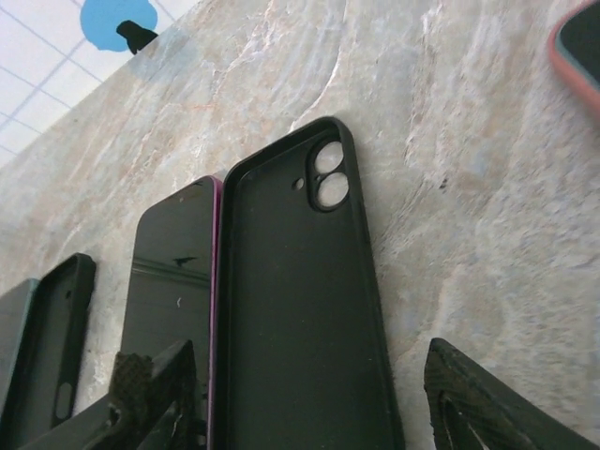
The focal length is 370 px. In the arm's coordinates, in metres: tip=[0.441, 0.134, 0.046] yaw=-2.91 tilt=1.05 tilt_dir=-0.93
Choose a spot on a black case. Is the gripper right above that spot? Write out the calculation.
Black case: pixel (305, 374)
Where the gripper would land: (368, 370)
Offset right in the image: about -0.025 m
Offset up in the image: about 0.000 m
Image right, in the arm's axes = (cos(yaw), sin(yaw)) = (cos(-2.91), sin(-2.91)) = (-0.973, -0.230)
Image up, in the arm's axes = (-sin(yaw), cos(yaw)) = (0.230, -0.973)
Move = offset right * image right + offset up * image up = -0.025 * (-0.973, -0.230) + 0.000 * (0.230, -0.973) = (0.024, 0.006) m
Target = tip + move = (0.441, 0.134) + (0.024, 0.006) = (0.465, 0.140) m
Length of the move = sqrt(0.024^2 + 0.006^2) = 0.025 m
Lined up (within 0.02 m)? 0.025 >= 0.02, so no
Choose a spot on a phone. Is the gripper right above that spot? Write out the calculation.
Phone: pixel (172, 307)
Where the gripper would land: (368, 370)
Offset right in the image: about -0.101 m
Offset up in the image: about 0.034 m
Image right, in the arm's axes = (cos(yaw), sin(yaw)) = (cos(-2.91), sin(-2.91)) = (-0.973, -0.230)
Image up, in the arm's axes = (-sin(yaw), cos(yaw)) = (0.230, -0.973)
Move = offset right * image right + offset up * image up = -0.101 * (-0.973, -0.230) + 0.034 * (0.230, -0.973) = (0.106, -0.010) m
Target = tip + move = (0.441, 0.134) + (0.106, -0.010) = (0.547, 0.124) m
Length of the move = sqrt(0.106^2 + (-0.010)^2) = 0.106 m
Lined up (within 0.02 m)? 0.106 >= 0.02, so no
